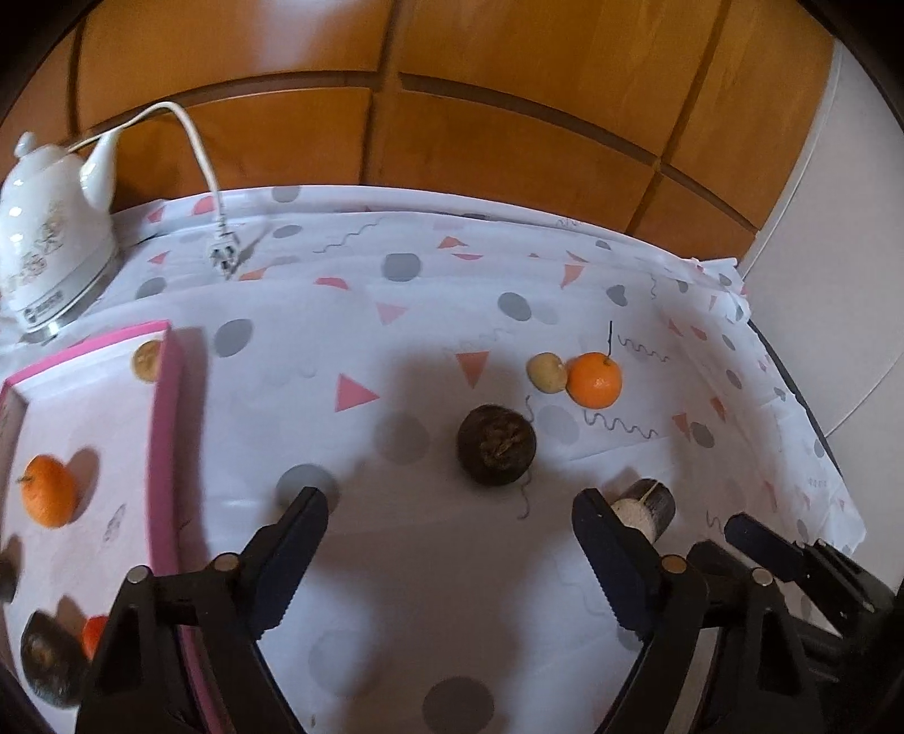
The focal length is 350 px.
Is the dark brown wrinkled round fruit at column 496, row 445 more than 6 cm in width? no
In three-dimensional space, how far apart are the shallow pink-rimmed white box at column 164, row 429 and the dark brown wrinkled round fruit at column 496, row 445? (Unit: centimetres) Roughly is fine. 17
